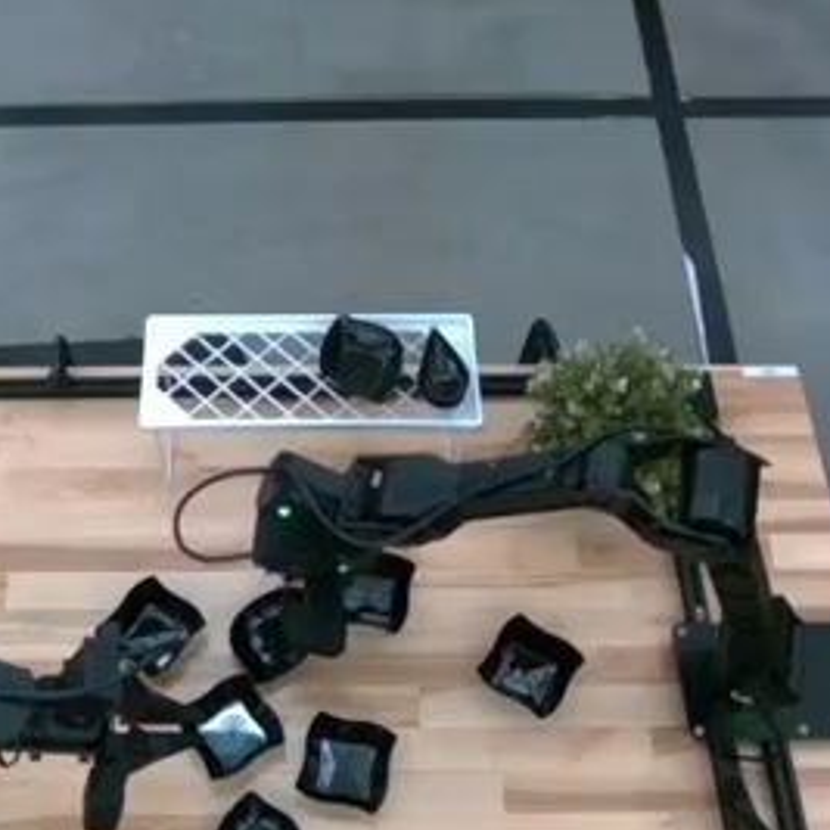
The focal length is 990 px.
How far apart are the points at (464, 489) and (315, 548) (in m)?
0.193
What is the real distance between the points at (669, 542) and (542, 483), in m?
0.102
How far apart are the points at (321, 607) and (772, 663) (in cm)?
41.4
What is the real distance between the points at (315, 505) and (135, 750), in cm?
26.8
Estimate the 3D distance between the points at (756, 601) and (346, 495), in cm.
35.6
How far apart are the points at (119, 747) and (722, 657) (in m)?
0.556
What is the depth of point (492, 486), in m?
0.789
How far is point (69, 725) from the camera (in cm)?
84.0
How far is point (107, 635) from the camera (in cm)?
91.4
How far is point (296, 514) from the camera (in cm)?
89.8
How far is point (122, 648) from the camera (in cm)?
90.9
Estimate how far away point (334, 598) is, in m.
0.996
